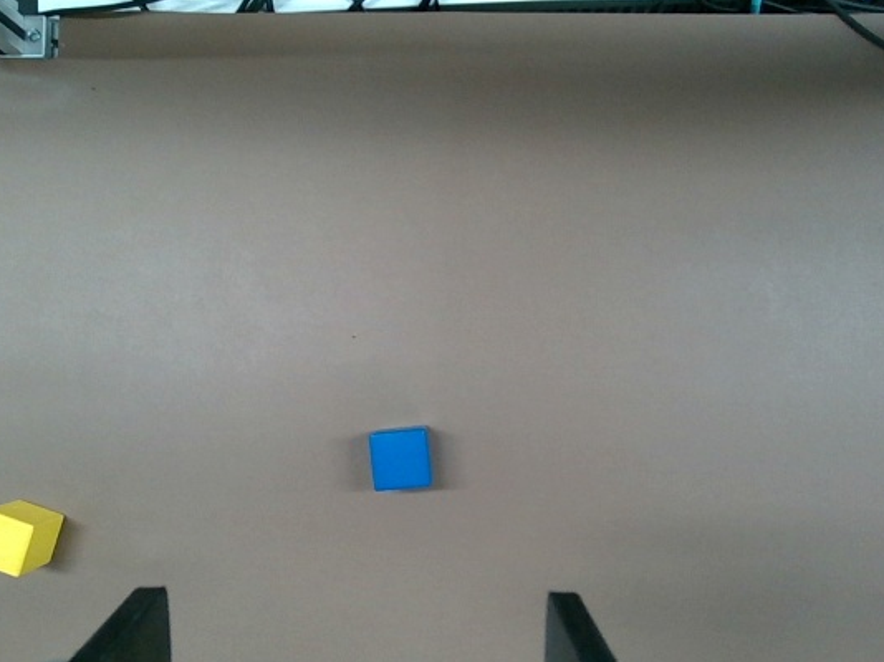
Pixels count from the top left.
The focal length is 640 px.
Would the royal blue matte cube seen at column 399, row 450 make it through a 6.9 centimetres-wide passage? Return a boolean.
True
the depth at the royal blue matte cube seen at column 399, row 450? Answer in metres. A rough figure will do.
About 0.55 metres
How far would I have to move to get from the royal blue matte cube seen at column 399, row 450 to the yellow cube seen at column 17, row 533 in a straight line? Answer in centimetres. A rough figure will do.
About 35 centimetres
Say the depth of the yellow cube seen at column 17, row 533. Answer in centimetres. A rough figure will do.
About 57 centimetres
